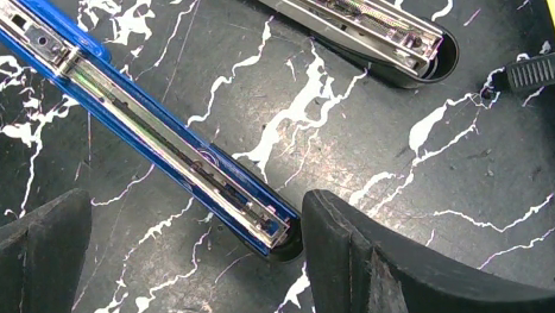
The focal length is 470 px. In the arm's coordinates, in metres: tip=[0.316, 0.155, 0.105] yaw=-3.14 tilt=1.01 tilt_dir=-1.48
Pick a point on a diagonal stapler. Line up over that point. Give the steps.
Diagonal stapler: pixel (409, 51)
Where the gripper would land: (220, 199)
Offset right in the picture: about 0.085 m
Offset up in the picture: about 0.065 m
Picture right, in the arm's axes = (cos(yaw), sin(yaw)) = (cos(-3.14), sin(-3.14)) = (-1.000, -0.002)
Picture up, in the arm's axes = (-sin(yaw), cos(yaw)) = (0.002, -1.000)
Move = offset right * picture right + offset up * picture up = 0.085 * (-1.000, -0.002) + 0.065 * (0.002, -1.000) = (-0.085, -0.065) m
New position = tip + move = (0.316, 0.155) + (-0.085, -0.065) = (0.231, 0.090) m
Length of the move = sqrt((-0.085)^2 + (-0.065)^2) = 0.107 m
Lined up already (within 0.02 m)? 0.107 >= 0.02, so no
